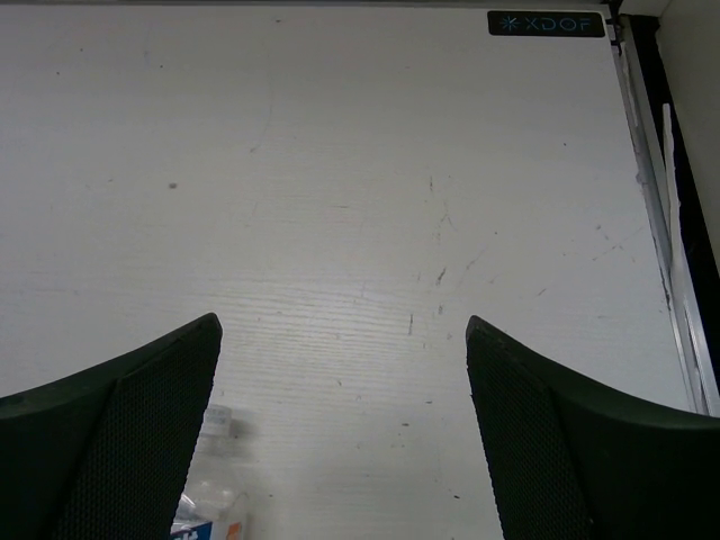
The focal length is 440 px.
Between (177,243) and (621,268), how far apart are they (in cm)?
34.2

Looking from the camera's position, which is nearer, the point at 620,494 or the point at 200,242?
the point at 620,494

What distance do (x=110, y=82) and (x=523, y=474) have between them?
47.6cm

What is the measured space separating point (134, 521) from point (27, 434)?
42mm

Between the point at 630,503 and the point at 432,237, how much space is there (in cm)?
28.8

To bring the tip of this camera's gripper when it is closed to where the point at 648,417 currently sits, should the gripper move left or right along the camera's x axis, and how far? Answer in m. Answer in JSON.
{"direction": "right", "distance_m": 0.051}

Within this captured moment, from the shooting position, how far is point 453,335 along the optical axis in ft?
1.02

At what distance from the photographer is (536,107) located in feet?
1.26

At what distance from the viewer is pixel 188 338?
0.12 meters

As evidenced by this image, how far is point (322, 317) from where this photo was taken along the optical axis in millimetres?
321

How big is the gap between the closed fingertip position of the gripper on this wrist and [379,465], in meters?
0.17

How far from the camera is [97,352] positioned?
1.040ft

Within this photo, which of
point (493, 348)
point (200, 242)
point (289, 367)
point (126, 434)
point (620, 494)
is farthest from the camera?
point (200, 242)

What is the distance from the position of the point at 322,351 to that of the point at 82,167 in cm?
26.9

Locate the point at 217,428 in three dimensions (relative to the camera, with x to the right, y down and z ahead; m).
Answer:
(-0.083, 0.088, 0.256)

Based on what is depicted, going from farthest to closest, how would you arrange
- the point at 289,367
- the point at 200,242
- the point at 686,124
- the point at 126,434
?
the point at 686,124 → the point at 200,242 → the point at 289,367 → the point at 126,434

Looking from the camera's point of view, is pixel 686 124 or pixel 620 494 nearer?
pixel 620 494

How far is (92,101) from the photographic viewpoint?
405 mm

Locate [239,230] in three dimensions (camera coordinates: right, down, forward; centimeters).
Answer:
(-9.6, -3.7, 35.0)

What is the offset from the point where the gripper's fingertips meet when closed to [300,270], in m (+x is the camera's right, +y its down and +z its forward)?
(-0.039, -0.021, 0.186)

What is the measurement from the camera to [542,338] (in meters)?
0.31

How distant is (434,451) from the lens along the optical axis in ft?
0.93

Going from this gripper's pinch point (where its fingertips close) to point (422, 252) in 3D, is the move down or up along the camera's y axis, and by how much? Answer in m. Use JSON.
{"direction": "up", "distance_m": 0.035}

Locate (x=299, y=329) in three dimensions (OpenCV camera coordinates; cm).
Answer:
(-4.4, 3.8, 31.8)

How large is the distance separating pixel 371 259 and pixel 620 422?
0.28 metres

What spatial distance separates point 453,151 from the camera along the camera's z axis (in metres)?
0.37

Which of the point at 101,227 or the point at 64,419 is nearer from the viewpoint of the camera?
the point at 64,419
